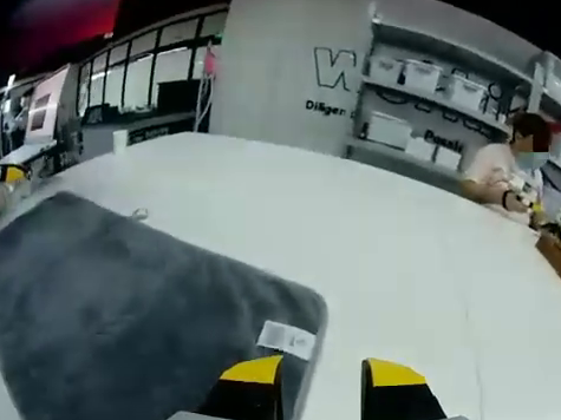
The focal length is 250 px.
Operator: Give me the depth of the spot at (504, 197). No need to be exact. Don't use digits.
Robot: seventy-two centimetres
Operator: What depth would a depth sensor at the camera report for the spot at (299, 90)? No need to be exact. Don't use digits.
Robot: two hundred fifty-four centimetres
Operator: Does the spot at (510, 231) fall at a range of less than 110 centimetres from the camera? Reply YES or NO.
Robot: YES
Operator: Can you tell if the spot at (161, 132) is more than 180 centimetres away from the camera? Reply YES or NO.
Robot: YES
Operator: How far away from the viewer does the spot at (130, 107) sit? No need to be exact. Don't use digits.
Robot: two hundred ninety-four centimetres
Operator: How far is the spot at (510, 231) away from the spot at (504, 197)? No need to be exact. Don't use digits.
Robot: twenty-two centimetres
